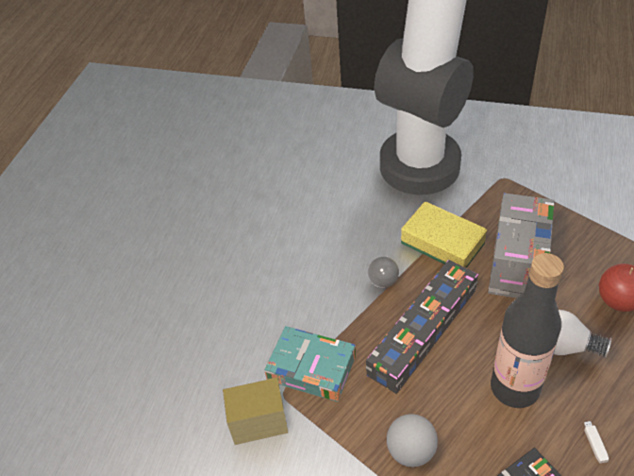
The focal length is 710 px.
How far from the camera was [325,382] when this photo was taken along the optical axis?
2.783 feet

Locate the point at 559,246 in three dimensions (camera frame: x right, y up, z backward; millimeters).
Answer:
(344, -11, -997)

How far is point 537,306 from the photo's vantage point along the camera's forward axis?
712mm

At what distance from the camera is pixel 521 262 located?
0.888 meters

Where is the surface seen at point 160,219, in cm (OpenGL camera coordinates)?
(-23.9, 2.8, -109.2)

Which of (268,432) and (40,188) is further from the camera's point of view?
(40,188)

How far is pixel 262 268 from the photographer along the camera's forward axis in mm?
1012

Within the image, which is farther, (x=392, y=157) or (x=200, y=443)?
(x=392, y=157)

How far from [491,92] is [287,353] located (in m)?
1.451

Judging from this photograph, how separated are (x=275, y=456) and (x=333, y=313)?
0.212 metres

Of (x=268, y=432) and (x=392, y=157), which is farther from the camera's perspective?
(x=392, y=157)

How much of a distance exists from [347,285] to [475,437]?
10.69 inches

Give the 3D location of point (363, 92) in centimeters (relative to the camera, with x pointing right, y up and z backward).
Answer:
(8.4, 26.1, -126.7)

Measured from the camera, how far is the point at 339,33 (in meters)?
2.076

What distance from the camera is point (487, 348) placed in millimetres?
895

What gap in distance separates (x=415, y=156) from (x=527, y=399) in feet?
1.322

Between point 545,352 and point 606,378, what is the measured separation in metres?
0.157

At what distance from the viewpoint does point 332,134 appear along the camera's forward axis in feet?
3.923

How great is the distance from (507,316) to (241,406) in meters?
0.313

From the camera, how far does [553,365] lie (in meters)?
0.872

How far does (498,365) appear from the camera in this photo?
0.808m
